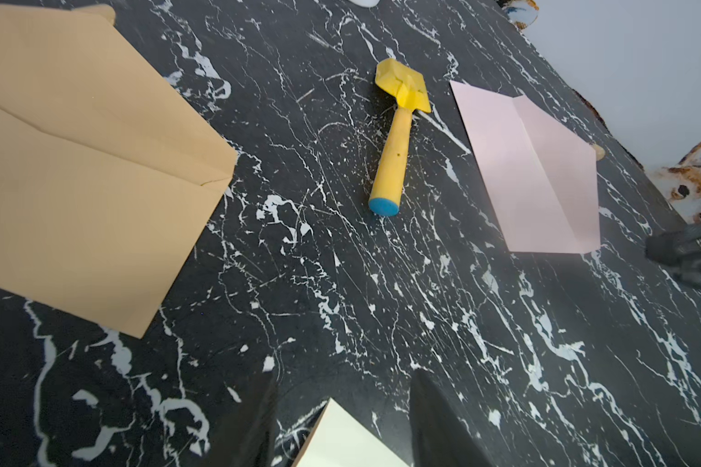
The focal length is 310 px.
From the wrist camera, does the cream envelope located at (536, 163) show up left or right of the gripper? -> right
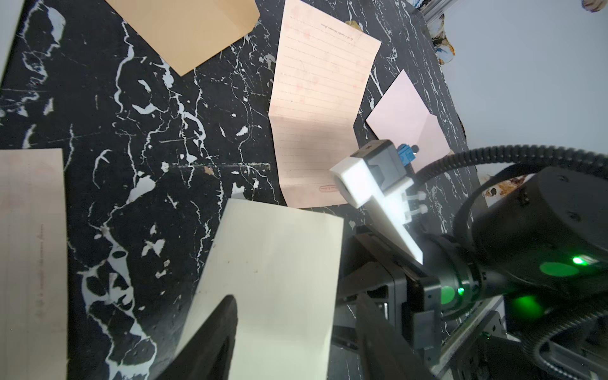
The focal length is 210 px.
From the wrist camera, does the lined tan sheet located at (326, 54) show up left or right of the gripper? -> right
